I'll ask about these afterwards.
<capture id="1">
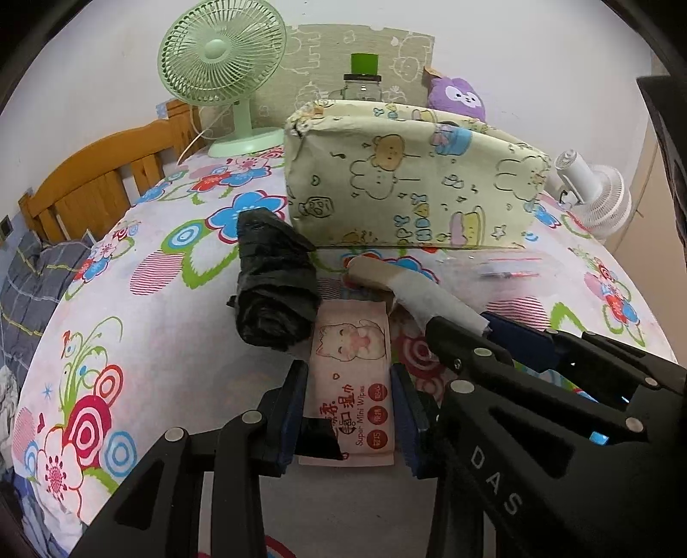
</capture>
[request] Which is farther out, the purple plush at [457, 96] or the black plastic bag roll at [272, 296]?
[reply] the purple plush
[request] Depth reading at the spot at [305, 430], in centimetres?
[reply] ~9.9 cm
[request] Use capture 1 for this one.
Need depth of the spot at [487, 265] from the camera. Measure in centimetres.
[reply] ~19.1 cm
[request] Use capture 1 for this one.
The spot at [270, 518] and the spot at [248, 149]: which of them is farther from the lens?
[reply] the spot at [248, 149]
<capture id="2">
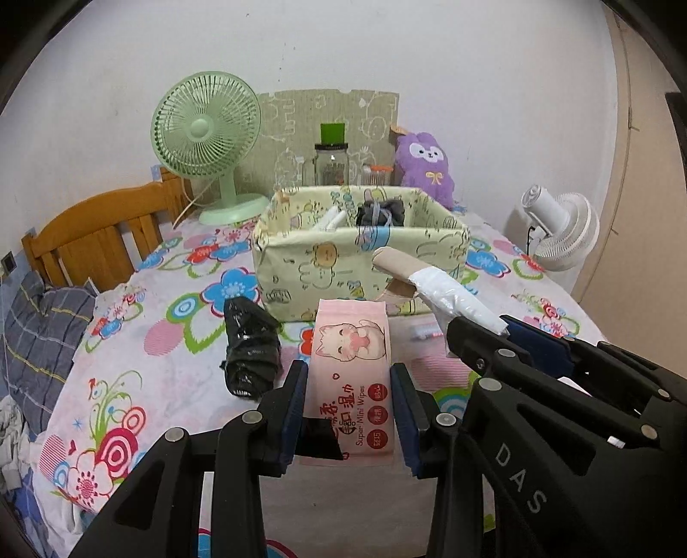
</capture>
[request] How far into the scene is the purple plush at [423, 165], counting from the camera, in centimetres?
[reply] ~53.7 cm
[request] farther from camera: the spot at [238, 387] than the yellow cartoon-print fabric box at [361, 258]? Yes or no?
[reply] no
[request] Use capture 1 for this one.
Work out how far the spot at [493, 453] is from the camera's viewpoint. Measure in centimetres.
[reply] ~4.2 cm
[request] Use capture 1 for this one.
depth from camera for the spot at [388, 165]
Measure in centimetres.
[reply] ~14.5 cm
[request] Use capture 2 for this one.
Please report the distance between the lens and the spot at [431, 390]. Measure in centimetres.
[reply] ~20.0 cm
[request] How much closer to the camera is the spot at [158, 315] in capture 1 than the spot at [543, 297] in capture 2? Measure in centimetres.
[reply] 14.9 cm
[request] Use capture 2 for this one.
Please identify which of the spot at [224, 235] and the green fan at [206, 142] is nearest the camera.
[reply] the green fan at [206, 142]
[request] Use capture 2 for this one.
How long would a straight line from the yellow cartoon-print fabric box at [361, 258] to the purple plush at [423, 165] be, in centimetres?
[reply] ~45.0 cm
